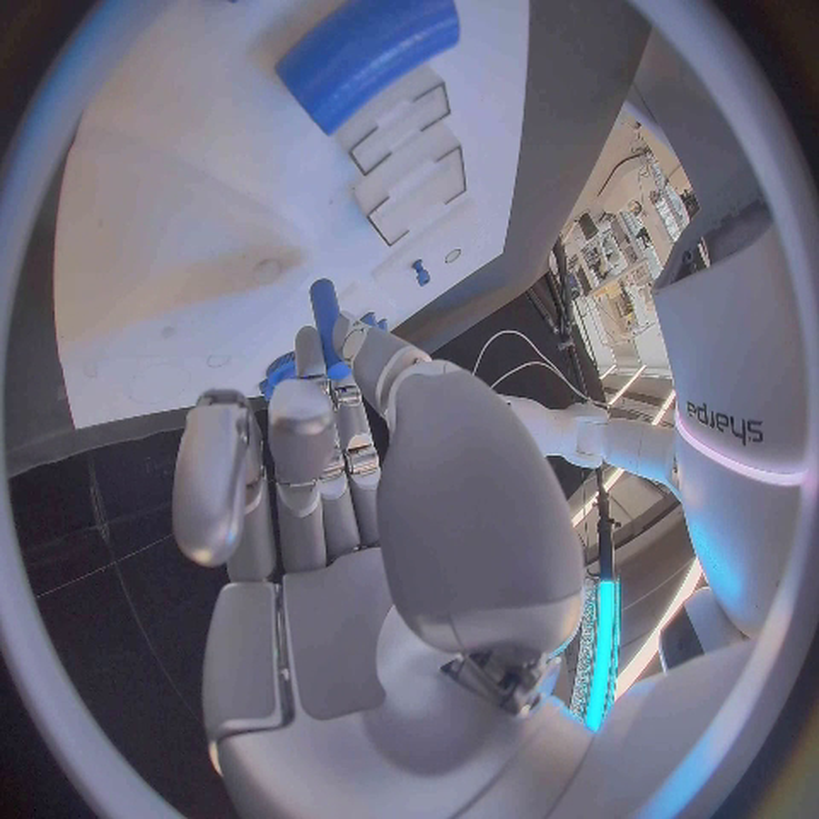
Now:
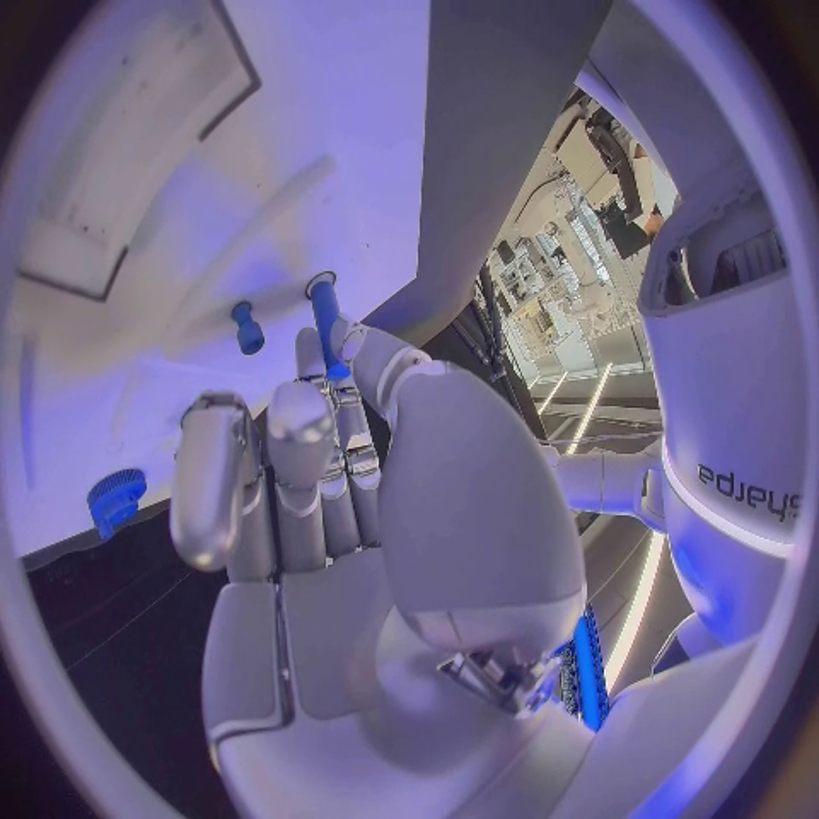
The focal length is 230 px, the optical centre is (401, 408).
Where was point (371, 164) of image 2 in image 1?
[484, 198]
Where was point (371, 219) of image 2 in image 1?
[480, 221]
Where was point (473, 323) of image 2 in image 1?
[546, 292]
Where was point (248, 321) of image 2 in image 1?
[419, 268]
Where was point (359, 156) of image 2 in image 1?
[480, 195]
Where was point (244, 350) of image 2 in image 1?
[418, 282]
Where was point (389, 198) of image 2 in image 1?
[491, 211]
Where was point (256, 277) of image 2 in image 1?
[425, 246]
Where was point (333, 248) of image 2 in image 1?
[460, 235]
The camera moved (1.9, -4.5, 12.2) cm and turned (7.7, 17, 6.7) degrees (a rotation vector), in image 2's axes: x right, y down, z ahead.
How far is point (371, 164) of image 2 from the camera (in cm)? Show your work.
In image 1: (484, 198)
Lens distortion: too large to triangulate
Depth: about 8.7 cm
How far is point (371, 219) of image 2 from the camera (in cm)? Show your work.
In image 1: (480, 221)
Lens distortion: too large to triangulate
Depth: about 12.1 cm
